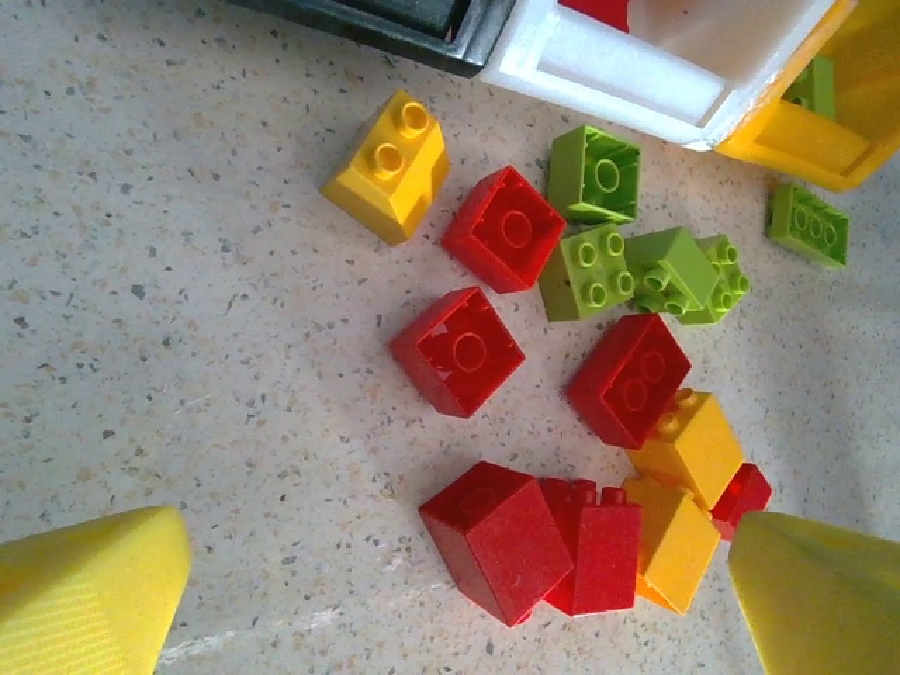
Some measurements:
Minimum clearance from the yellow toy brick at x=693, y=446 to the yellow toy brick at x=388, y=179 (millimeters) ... 126
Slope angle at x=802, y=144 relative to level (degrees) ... 40
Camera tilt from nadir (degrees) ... 30
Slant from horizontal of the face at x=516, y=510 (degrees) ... 2
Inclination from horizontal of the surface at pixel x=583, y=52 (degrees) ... 38
